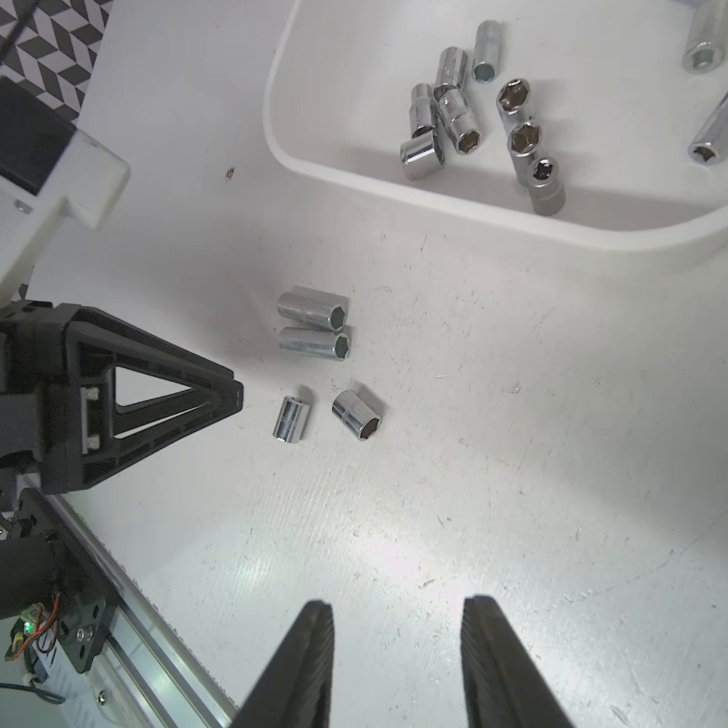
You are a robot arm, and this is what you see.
The horizontal offset in the image from the tool tip to the short chrome steel socket at (727,122) is 14.2 cm right.
In the tool frame, the up-or-down offset from the tool line to the short chrome steel socket at (727,122) is 10.0 cm up.
